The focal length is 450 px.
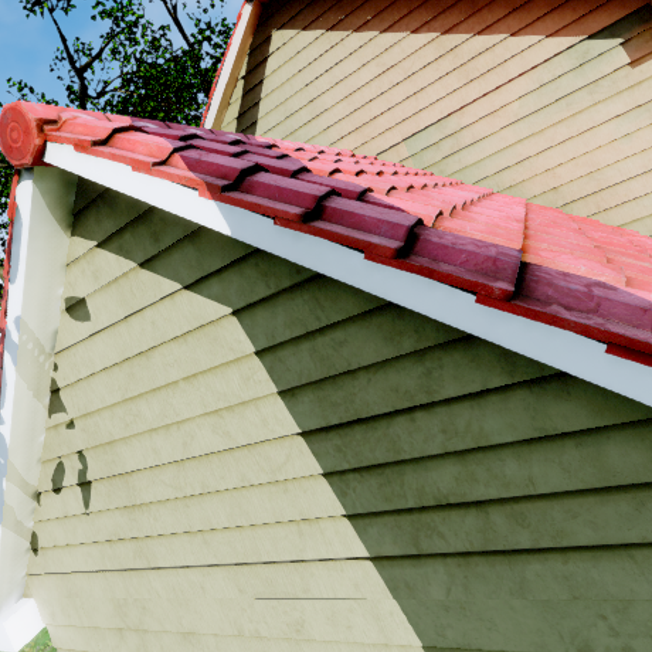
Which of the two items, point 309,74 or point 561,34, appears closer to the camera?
point 561,34

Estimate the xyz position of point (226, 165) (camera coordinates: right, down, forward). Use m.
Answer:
(-0.48, -0.77, 2.07)

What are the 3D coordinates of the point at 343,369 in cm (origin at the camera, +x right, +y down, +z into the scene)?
(8, 21, 232)

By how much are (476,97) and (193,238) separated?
17.1 ft

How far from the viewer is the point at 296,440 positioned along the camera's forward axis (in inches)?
101

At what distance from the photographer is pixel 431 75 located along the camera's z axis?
20.3ft

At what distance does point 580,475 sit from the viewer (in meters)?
2.04

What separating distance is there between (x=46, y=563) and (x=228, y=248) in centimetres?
369

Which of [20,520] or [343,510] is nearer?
[343,510]

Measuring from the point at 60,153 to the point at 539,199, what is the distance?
5833 millimetres

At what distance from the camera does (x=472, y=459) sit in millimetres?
2210

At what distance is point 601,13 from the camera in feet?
17.6

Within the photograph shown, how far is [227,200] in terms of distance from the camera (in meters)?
1.95

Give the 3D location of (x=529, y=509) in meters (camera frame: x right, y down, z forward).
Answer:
(0.88, 0.80, 2.18)

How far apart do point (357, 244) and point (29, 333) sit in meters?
2.45

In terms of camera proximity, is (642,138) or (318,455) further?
(642,138)

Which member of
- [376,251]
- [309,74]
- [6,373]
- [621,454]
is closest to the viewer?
[376,251]

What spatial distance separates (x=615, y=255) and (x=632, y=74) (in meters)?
3.86

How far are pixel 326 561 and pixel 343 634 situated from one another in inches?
17.2

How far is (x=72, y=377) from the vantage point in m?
3.20

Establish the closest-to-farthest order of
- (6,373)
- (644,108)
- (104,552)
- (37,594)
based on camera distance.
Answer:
(6,373) < (104,552) < (37,594) < (644,108)

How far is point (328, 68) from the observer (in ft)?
21.8

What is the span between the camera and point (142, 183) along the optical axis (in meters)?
2.11
